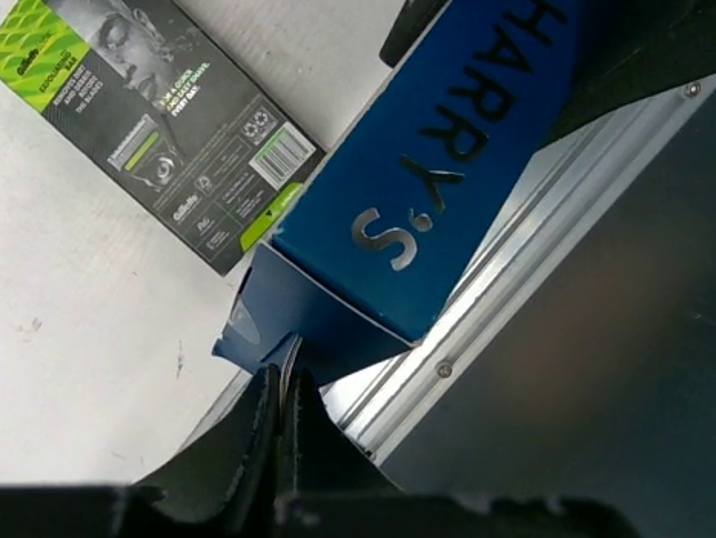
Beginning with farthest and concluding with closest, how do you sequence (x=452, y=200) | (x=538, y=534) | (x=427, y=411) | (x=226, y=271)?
(x=427, y=411) > (x=226, y=271) > (x=452, y=200) > (x=538, y=534)

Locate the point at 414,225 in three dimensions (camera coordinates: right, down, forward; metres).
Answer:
(0.010, -0.008, 0.114)

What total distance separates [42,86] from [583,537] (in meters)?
0.365

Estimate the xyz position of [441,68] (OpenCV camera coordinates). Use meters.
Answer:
(0.017, -0.040, 0.125)

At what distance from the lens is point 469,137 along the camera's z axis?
12.3cm

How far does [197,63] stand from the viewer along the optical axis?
1.073 feet

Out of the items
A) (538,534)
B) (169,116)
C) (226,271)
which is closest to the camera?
(538,534)

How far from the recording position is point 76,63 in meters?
0.323

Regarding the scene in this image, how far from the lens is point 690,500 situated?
1.598 feet

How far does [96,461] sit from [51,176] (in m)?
0.218

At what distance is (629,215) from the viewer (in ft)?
1.390

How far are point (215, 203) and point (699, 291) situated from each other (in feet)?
1.114

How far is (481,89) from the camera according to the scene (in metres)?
0.127

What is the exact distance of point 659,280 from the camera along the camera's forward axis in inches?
17.19

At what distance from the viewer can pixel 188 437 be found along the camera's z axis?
1.458 feet

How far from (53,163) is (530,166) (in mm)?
315

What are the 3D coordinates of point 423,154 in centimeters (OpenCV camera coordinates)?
(1.2, -2.2, 11.8)

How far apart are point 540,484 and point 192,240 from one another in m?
0.327

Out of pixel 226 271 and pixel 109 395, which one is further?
pixel 109 395

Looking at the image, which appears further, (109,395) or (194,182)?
(109,395)

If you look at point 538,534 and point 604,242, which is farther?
point 604,242

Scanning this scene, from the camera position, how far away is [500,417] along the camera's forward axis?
0.457 metres

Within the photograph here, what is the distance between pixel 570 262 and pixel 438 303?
34.4cm
